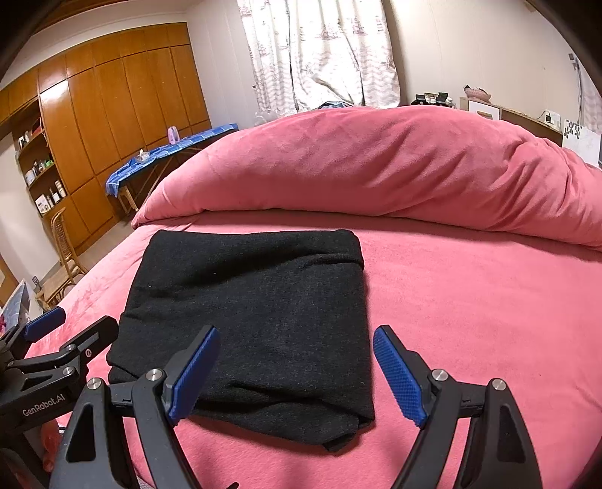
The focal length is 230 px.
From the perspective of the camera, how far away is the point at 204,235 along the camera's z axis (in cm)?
29.0

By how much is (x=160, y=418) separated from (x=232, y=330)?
176 mm

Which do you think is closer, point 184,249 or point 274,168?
point 184,249

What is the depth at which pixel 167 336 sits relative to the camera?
0.740ft

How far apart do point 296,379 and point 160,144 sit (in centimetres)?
336.4

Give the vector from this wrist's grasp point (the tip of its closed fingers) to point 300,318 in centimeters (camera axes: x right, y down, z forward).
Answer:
(0.3, 1.9, 9.1)

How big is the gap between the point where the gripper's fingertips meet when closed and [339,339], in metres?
0.086

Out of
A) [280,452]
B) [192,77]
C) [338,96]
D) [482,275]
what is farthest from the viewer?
[192,77]

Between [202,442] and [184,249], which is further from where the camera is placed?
[184,249]

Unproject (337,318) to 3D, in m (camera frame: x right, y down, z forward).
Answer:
(0.039, 0.055, 0.216)

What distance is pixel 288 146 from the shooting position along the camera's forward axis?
1.236ft

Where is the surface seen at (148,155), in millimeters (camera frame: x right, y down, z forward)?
(-1781, -1267, 2174)

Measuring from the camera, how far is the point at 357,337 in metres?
0.206

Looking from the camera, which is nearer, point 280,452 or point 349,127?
point 280,452

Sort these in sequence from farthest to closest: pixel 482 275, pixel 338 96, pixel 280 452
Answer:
pixel 338 96 > pixel 482 275 > pixel 280 452

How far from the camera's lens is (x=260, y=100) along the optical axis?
7.394 ft

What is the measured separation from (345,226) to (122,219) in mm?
3014

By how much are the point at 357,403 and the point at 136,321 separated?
10.84 inches

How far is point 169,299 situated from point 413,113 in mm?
476

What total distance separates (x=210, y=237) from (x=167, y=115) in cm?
328.1

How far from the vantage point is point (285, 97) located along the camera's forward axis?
1.989 meters

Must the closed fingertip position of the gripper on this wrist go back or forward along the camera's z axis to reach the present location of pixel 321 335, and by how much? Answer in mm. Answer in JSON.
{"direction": "forward", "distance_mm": 72}

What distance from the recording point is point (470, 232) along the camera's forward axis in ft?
1.129

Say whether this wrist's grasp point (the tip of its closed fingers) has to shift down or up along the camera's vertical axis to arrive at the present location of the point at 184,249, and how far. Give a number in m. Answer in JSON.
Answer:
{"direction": "up", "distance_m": 0.051}

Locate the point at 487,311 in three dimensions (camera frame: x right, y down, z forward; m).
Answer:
(0.253, 0.067, 0.227)

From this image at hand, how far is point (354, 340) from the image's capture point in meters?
0.202

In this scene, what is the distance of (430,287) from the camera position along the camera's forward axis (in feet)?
0.912
